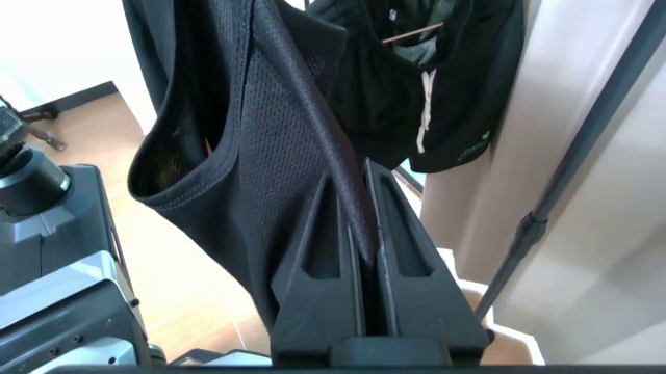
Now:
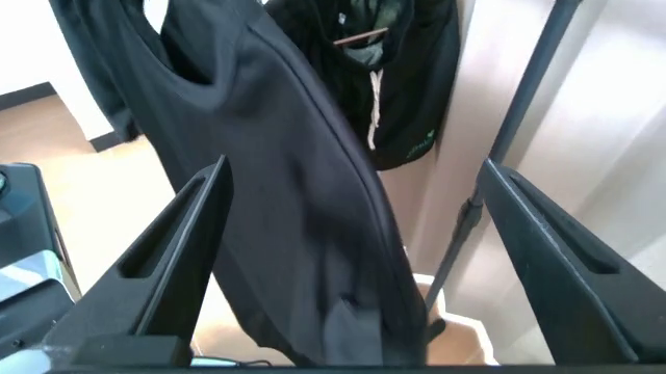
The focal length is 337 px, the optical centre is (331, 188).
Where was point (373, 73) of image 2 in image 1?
[425, 73]
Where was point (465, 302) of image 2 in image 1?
[516, 315]
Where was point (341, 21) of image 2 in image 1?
[392, 17]
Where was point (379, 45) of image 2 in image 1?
[432, 41]
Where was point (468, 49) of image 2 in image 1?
[533, 44]
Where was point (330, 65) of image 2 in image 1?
[379, 66]
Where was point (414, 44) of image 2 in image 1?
[472, 40]
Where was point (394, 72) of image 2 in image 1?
[448, 71]
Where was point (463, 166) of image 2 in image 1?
[521, 171]
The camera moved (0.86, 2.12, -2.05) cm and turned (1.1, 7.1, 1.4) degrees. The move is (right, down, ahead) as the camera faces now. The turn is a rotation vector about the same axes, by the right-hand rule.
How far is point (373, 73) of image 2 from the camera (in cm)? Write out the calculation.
In image 1: (425, 73)
Lens distortion: small
Without the rotation = (425, 73) rotated by (-1.1, -7.1, -1.4) degrees = (378, 81)
Shift in y = 81 - 73 = 8 px, too small to triangulate
Estimated depth ≈ 64.0 cm
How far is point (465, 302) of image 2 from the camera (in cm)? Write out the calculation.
In image 1: (516, 315)
Lens distortion: small
Without the rotation = (516, 315) rotated by (-1.1, -7.1, -1.4) degrees = (469, 311)
Shift in y = 311 - 302 = 9 px, too small to triangulate
Estimated depth ≈ 107.0 cm
